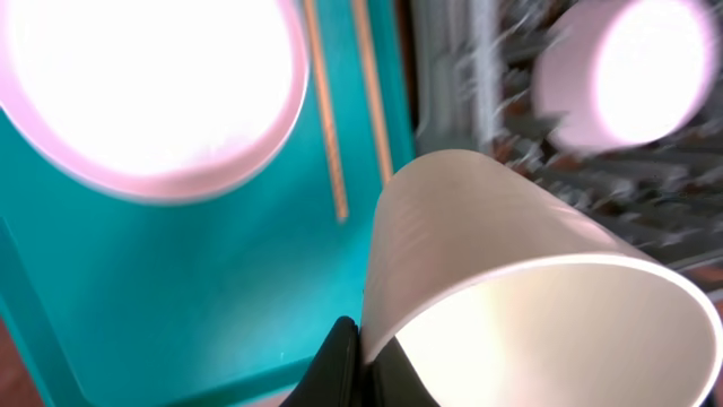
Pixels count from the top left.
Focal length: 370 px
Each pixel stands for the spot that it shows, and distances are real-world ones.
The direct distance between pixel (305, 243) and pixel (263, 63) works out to 13.9 cm.
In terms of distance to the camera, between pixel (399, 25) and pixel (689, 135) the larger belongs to pixel (689, 135).
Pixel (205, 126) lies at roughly 25.8 cm from the camera.
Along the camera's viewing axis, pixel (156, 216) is 26.6 cm out.
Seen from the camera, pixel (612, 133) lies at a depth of 24.9 cm.
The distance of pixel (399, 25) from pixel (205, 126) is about 16.2 cm.
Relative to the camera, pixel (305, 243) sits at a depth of 29.8 cm.
